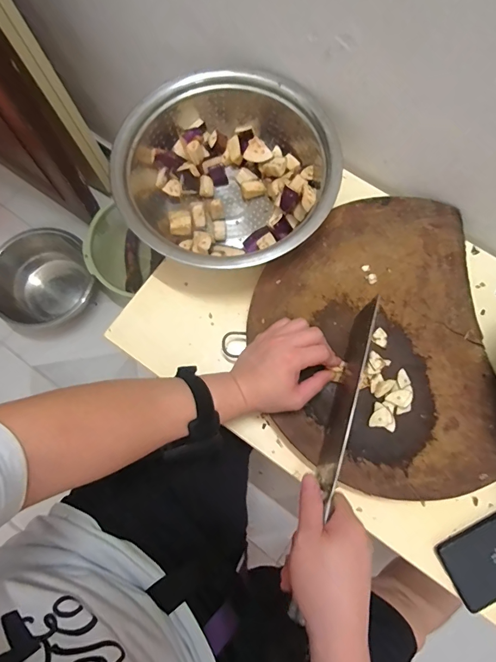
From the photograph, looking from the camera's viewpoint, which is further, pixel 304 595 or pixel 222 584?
pixel 222 584

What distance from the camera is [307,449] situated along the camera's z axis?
0.44 m

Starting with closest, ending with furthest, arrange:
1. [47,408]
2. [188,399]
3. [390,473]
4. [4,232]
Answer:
[47,408], [188,399], [390,473], [4,232]

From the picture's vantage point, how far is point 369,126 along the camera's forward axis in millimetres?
509

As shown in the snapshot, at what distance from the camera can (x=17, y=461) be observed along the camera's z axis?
10.59 inches

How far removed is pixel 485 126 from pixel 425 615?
2.255 feet

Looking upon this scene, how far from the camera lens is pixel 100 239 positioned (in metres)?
1.06

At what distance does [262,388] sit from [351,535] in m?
0.16

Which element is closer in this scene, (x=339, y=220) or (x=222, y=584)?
(x=222, y=584)

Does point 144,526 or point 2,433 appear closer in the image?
point 2,433

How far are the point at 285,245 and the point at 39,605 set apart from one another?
0.41 metres

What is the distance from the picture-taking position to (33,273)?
3.371 feet

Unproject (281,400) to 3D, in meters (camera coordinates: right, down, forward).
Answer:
(0.036, 0.075, 0.416)

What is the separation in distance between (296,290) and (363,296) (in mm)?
86

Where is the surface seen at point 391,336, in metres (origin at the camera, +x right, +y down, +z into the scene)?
(0.178, 0.007, 0.474)

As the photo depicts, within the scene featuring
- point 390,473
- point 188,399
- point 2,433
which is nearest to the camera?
point 2,433

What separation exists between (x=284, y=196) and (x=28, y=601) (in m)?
0.49

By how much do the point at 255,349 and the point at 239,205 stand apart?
243 mm

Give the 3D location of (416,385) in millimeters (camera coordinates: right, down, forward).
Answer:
(202, 65, 457)

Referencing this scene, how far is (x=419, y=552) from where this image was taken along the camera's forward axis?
17.67 inches

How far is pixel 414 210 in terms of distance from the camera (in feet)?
1.69

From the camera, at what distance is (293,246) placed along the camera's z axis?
0.45m

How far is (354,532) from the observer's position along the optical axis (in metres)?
0.32
